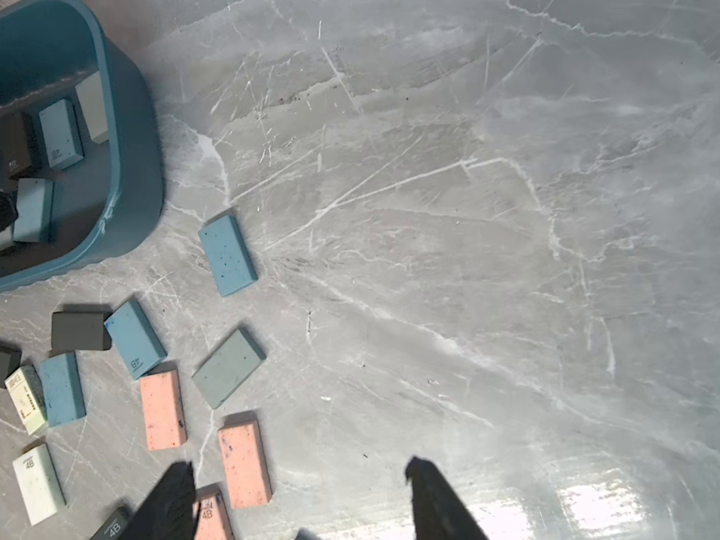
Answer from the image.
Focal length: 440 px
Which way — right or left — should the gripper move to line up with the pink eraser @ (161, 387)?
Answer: left
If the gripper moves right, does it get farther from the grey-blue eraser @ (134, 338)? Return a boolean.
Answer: true
